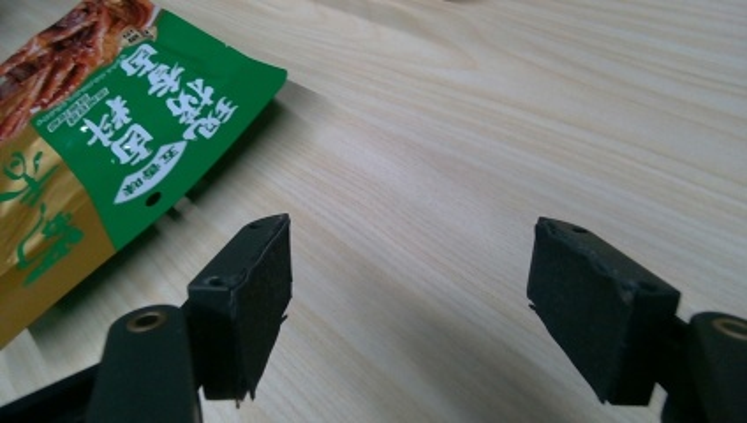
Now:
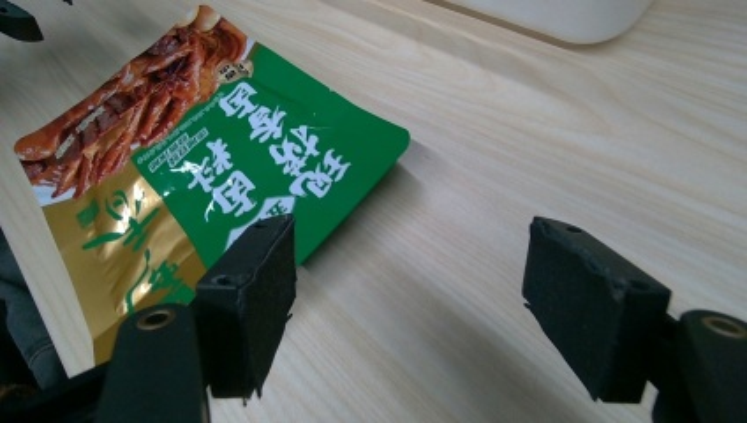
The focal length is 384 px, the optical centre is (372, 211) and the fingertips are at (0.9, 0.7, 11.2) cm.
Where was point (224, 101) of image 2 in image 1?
[126, 62]
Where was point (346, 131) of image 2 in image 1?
[238, 80]
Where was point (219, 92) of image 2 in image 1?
[121, 55]
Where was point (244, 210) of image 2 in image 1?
[140, 158]
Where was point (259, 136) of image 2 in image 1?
[157, 91]
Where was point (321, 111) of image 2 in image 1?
[217, 65]
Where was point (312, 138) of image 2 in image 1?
[208, 89]
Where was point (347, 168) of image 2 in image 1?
[235, 110]
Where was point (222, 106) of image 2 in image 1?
[124, 67]
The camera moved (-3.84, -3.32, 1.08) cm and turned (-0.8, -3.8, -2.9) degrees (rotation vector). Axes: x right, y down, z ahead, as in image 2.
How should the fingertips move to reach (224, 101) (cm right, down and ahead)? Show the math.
Match in image 1: (126, 62)
Lens distortion: small
Corrected for the turn = (126, 62) rotated by (0.8, 3.8, 2.9) degrees = (167, 50)
Parallax in x = 167 - 224 = -57 px
Pixels from centre = 167 - 372 = -205 px
Depth = (focal length * move right - pixels from centre * move ahead) / parallax = (384 * (-3.84) - (-205) * 1.08) / (-57) = (-1474.56 - (-221.4)) / (-57) = -1253.16 / (-57) = 22.0 cm
Right of the camera = (x - centre x) * depth / focal length = (224 - 372) * 22.0 / 384 = -8.5 cm
Down from the camera = (y - centre y) * depth / focal length = (101 - 211) * 22.0 / 384 = -6.3 cm
From the fingertips = (right, down, depth) - fingertips = (-8.5, -6.3, 22.0) - (0.9, 0.7, 11.2) = (-9.4, -7.0, 10.8) cm
Between the fingers? no
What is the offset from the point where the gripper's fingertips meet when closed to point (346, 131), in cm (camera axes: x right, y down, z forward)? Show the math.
Match in image 1: (238, 80)
Lens distortion: small
Corrected for the turn = (238, 80) rotated by (0.8, 3.8, 2.9) degrees = (272, 71)
Parallax in x = 272 - 346 = -74 px
Pixels from centre = 272 - 372 = -100 px
Depth = (focal length * move right - pixels from centre * move ahead) / parallax = (384 * (-3.84) - (-100) * 1.08) / (-74) = (-1474.56 - (-108)) / (-74) = -1366.56 / (-74) = 18.5 cm
Right of the camera = (x - centre x) * depth / focal length = (346 - 372) * 18.5 / 384 = -1.3 cm
Down from the camera = (y - centre y) * depth / focal length = (131 - 211) * 18.5 / 384 = -3.9 cm
From the fingertips = (right, down, depth) - fingertips = (-1.3, -3.9, 18.5) - (0.9, 0.7, 11.2) = (-2.2, -4.6, 7.3) cm
Between the fingers? no
